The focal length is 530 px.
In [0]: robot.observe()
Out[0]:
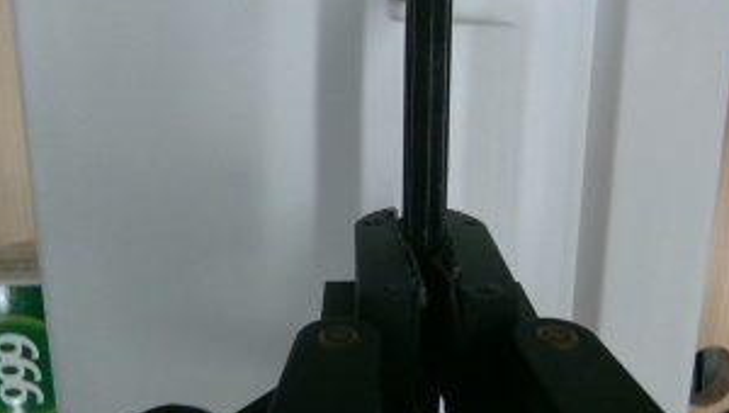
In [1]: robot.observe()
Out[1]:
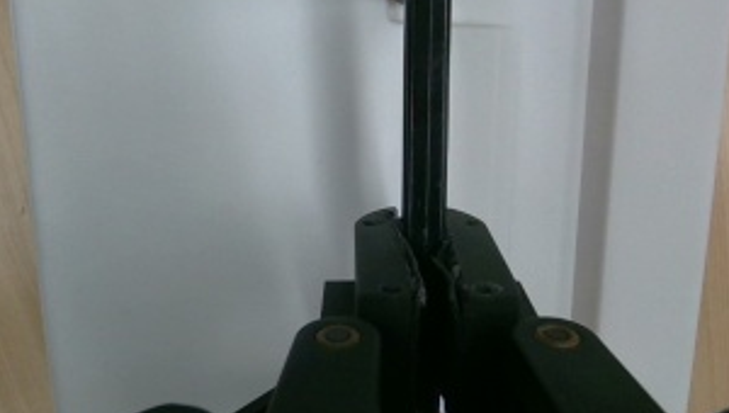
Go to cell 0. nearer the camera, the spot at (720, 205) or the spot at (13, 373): The spot at (13, 373)
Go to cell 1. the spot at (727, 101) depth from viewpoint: 0.23 metres
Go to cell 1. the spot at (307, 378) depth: 0.06 metres
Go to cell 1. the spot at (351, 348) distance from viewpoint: 0.07 metres
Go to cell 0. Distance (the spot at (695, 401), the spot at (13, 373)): 0.44 metres
